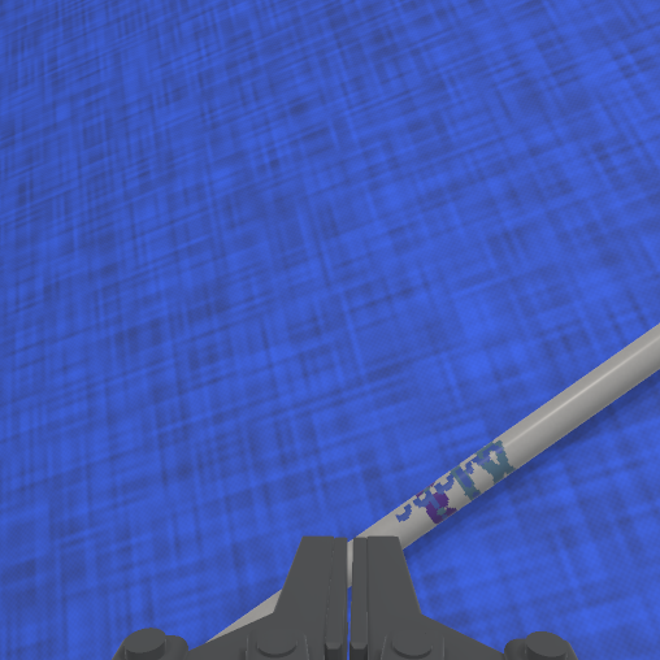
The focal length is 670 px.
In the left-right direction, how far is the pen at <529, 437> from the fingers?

Right 3.5 cm.

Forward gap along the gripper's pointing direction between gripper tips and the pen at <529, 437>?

2.9 cm.

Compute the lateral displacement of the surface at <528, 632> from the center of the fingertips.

Right 3.3 cm.

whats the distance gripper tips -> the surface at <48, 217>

15.9 cm.

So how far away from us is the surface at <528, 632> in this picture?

12.6 cm.

